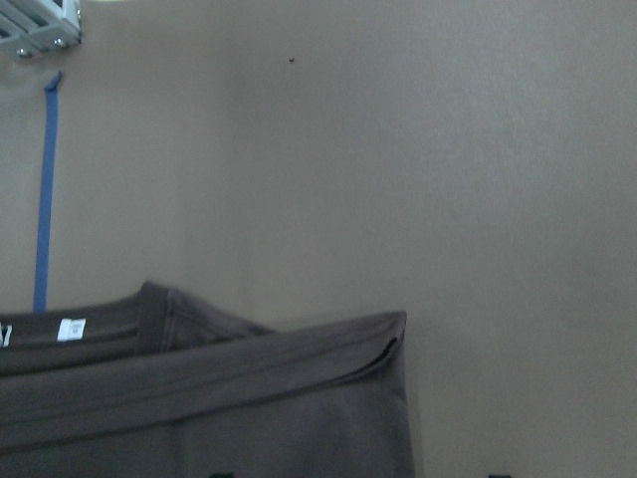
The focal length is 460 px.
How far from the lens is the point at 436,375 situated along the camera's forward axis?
238 mm

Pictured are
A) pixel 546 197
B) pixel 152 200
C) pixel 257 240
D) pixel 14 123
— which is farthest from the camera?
pixel 14 123

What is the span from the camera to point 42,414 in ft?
0.949

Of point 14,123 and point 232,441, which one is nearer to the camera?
point 232,441

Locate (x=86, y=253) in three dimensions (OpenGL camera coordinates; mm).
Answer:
(-157, -11, -309)

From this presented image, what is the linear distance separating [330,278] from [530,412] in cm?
12.1

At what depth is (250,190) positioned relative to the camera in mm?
288

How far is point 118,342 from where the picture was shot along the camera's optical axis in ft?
0.942

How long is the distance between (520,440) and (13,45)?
419 millimetres

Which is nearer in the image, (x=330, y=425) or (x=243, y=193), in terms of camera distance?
(x=330, y=425)

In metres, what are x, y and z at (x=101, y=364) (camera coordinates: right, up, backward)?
(-0.136, -0.080, -0.287)

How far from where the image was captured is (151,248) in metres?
0.297

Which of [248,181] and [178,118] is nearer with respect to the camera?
[248,181]

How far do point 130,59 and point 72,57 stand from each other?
0.174ft

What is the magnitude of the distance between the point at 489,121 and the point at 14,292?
32.8 cm

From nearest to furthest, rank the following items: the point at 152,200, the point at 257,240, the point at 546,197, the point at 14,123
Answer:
the point at 546,197 → the point at 257,240 → the point at 152,200 → the point at 14,123

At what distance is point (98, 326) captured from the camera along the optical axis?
0.294m

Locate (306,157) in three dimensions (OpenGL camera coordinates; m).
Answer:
(-0.008, 0.049, -0.283)

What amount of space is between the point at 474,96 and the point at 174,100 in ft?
0.643

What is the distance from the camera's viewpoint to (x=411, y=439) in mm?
234

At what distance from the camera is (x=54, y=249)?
0.316 metres

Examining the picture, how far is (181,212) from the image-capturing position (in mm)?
297

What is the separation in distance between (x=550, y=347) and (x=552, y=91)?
0.455 ft
